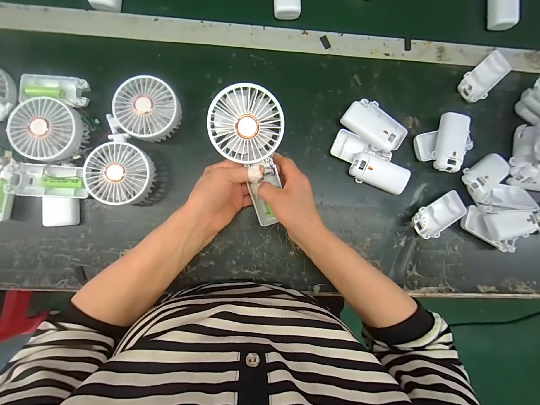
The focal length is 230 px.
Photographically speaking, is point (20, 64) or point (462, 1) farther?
point (462, 1)

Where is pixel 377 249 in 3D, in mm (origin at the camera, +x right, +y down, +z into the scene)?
(178, 77, 384)

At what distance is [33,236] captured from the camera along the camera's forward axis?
34.7 centimetres

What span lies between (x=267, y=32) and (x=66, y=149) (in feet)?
1.17

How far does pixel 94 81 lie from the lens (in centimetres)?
36.4

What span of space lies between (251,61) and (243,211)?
0.25 meters

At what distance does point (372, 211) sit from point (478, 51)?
354 mm

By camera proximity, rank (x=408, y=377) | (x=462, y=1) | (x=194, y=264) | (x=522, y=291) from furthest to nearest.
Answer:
(x=462, y=1)
(x=522, y=291)
(x=194, y=264)
(x=408, y=377)

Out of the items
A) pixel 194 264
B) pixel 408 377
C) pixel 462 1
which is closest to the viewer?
pixel 408 377

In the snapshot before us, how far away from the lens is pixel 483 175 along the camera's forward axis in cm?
37.0

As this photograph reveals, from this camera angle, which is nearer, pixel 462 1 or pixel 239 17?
pixel 462 1

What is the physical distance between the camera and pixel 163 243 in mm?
266

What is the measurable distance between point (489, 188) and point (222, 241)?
0.43m

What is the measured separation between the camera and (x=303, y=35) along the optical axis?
390 mm

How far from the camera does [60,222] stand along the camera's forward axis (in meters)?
0.34

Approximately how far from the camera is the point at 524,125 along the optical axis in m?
0.40

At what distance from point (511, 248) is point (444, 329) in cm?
22.0

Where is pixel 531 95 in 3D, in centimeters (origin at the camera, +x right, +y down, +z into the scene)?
(45.2, -18.5, 40.0)

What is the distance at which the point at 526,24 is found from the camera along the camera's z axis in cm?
68.0

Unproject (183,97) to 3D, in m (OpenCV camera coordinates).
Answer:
(-0.135, -0.165, 0.362)

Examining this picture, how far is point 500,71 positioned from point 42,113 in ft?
2.40

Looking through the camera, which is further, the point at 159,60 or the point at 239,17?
the point at 239,17

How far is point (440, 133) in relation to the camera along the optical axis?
0.38m
